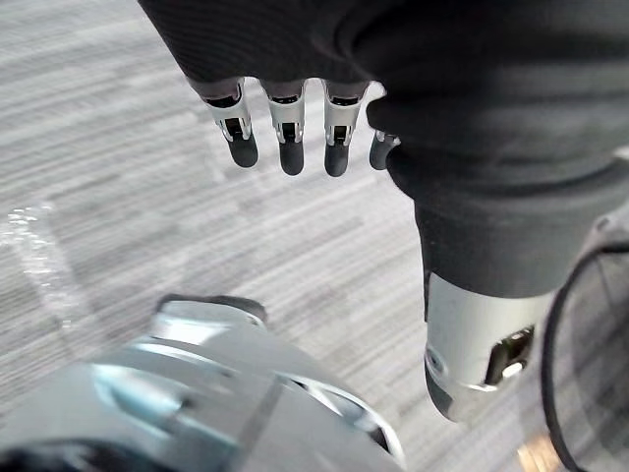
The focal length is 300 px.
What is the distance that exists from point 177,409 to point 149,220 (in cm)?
39.5

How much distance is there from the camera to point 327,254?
0.56 meters

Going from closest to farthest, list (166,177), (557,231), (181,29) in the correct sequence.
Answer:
(557,231), (181,29), (166,177)

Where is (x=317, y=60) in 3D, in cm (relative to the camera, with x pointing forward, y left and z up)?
(8.6, 0.1, 5.3)

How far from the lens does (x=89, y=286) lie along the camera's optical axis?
17.65 inches

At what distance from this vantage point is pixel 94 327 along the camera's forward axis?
44.5 cm

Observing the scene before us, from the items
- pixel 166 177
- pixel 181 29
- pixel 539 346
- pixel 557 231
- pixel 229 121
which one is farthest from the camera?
pixel 539 346

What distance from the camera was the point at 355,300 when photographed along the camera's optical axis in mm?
568

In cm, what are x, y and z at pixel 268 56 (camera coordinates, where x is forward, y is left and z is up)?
(8.5, 1.5, 5.4)

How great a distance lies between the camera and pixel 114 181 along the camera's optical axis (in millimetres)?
474

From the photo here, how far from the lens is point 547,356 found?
2.296 ft

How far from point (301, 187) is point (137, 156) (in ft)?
0.91

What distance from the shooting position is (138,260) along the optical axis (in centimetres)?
47.2

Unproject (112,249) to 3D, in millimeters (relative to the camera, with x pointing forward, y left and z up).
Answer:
(463, 327, -7)

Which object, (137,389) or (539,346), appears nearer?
(137,389)

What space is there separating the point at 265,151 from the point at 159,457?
1.584 ft

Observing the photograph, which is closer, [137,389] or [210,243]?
[137,389]

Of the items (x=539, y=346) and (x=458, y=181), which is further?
(x=539, y=346)

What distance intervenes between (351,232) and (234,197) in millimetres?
229

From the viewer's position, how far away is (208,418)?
0.17 meters

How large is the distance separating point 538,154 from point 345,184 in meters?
0.55

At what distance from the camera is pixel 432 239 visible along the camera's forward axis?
0.227 ft

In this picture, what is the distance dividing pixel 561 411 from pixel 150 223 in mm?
984
